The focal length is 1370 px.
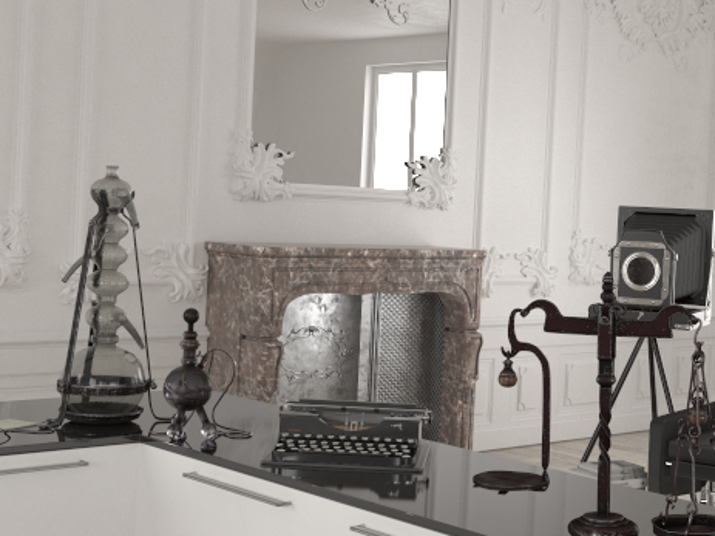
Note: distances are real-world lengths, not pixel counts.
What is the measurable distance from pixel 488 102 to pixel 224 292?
2183 millimetres

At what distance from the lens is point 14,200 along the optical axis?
20.7 feet

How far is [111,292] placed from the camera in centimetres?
354

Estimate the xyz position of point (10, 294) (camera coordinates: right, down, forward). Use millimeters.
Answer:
(-1549, 115, 6340)

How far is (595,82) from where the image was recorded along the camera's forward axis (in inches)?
343

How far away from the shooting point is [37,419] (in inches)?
141

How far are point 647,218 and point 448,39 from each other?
1.72 metres

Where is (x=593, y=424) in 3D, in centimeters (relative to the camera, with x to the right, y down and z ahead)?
(155, 102, 888)

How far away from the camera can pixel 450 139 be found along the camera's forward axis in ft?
26.0

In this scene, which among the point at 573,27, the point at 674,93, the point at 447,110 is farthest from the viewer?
the point at 674,93

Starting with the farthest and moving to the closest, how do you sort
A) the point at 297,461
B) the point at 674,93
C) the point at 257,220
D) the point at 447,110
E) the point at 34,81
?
the point at 674,93, the point at 447,110, the point at 257,220, the point at 34,81, the point at 297,461

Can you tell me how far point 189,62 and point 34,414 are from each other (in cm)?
346

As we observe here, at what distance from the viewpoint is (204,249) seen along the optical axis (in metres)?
6.96

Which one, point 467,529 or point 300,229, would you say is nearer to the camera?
point 467,529

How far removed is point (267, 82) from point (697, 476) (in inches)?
118

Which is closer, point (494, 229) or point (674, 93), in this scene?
point (494, 229)

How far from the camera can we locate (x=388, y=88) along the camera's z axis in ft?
25.1

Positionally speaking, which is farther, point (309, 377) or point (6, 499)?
point (309, 377)

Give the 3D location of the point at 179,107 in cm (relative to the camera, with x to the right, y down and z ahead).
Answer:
(-86, -79, 681)

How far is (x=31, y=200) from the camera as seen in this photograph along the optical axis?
6.37 meters

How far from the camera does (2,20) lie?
623 cm

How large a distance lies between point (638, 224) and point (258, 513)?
425 cm

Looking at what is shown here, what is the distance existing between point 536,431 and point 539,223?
4.30 ft
